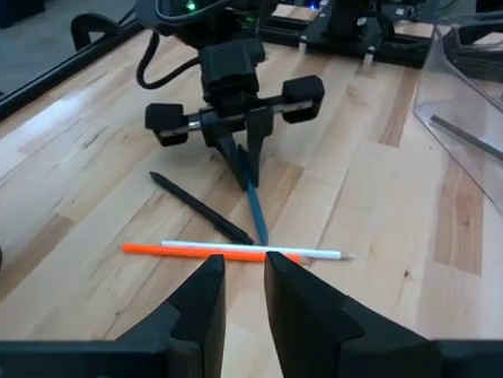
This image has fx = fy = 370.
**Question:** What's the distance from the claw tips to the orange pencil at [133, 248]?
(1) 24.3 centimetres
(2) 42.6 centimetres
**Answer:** (1)

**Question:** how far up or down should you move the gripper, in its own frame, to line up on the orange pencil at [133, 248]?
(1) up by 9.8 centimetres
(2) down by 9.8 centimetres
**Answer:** (2)

